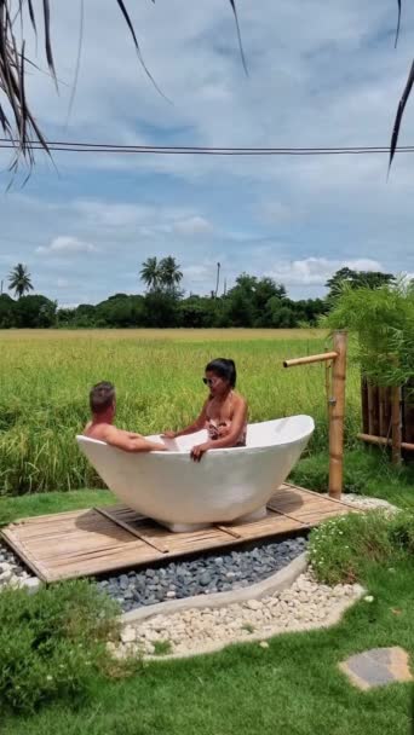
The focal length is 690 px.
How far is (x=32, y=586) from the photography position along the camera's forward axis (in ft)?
11.2

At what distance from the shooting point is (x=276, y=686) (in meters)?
2.63

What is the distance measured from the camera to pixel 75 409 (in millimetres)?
6266

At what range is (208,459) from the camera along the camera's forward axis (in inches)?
154

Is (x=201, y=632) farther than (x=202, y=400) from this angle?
No

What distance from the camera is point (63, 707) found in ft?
8.07

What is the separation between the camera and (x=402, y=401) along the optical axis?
5.98 metres

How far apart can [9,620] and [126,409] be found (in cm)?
412

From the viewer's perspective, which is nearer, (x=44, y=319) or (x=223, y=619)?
(x=223, y=619)

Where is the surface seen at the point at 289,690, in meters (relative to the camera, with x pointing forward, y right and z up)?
(2.60, 0.31, -1.22)

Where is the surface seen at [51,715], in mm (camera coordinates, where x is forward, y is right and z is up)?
(2416, -546, -1221)

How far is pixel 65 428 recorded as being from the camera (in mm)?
5922

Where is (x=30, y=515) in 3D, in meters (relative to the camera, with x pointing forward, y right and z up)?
(4.95, -1.27, -1.07)

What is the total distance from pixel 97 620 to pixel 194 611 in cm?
59

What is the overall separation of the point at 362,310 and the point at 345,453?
143 centimetres

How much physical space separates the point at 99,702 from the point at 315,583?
1.48 meters

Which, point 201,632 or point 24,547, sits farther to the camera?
point 24,547

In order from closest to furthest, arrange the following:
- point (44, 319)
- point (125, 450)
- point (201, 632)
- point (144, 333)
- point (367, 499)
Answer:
1. point (201, 632)
2. point (125, 450)
3. point (367, 499)
4. point (144, 333)
5. point (44, 319)

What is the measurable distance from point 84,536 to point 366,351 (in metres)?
3.08

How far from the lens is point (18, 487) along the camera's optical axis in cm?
574

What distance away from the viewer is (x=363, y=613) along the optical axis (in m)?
3.24

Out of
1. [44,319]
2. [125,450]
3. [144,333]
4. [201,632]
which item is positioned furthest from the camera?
[44,319]

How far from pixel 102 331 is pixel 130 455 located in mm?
32128
